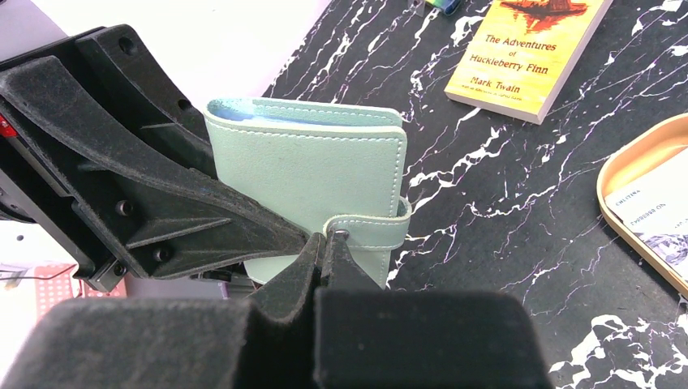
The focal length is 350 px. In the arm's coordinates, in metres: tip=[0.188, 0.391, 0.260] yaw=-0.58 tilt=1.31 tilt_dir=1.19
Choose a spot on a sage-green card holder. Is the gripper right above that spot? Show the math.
Sage-green card holder: at (309, 156)
Where the gripper would land: (487, 290)
Offset right in the picture ≈ 0.014 m (as if seen from straight overhead; perspective puts the point's pixel left of the landing spot)
Offset up in the picture ≈ 0.024 m
Picture right, in the arm's axes = (cos(yaw), sin(yaw)) = (cos(-0.58), sin(-0.58)) = (0.836, -0.548)
Picture up, in the arm's axes = (-sin(yaw), cos(yaw)) = (0.548, 0.836)
Move = offset right × picture right + offset up × picture up = 0.014 × (0.836, -0.548) + 0.024 × (0.548, 0.836) = (0.025, 0.012) m
New position = tip + move = (0.188, 0.391) + (0.025, 0.012) = (0.213, 0.403) m
Distance to move = √(0.025² + 0.012²) = 0.028 m
Lined up (within 0.02 m)? 0.028 ≥ 0.02, so no
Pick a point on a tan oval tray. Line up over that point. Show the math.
Tan oval tray: at (660, 143)
Where the gripper would land: (487, 290)
Offset right in the picture ≈ 0.149 m
Offset up in the picture ≈ 0.094 m
Picture right, in the arm's axes = (cos(yaw), sin(yaw)) = (cos(-0.58), sin(-0.58)) = (0.836, -0.548)
Picture up, in the arm's axes = (-sin(yaw), cos(yaw)) = (0.548, 0.836)
Move = offset right × picture right + offset up × picture up = 0.149 × (0.836, -0.548) + 0.094 × (0.548, 0.836) = (0.176, -0.003) m
New position = tip + move = (0.188, 0.391) + (0.176, -0.003) = (0.364, 0.388) m
Distance to move = √(0.176² + (-0.003)²) = 0.176 m
Lined up to begin with (within 0.02 m)? 0.176 ≥ 0.02, so no
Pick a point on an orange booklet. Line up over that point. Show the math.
Orange booklet: at (534, 34)
Where the gripper would land: (487, 290)
Offset right in the picture ≈ 0.089 m
Offset up in the picture ≈ 0.238 m
Picture right, in the arm's axes = (cos(yaw), sin(yaw)) = (cos(-0.58), sin(-0.58)) = (0.836, -0.548)
Picture up, in the arm's axes = (-sin(yaw), cos(yaw)) = (0.548, 0.836)
Move = offset right × picture right + offset up × picture up = 0.089 × (0.836, -0.548) + 0.238 × (0.548, 0.836) = (0.205, 0.150) m
New position = tip + move = (0.188, 0.391) + (0.205, 0.150) = (0.393, 0.541) m
Distance to move = √(0.205² + 0.150²) = 0.254 m
Lined up to begin with (within 0.02 m)? 0.254 ≥ 0.02, so no
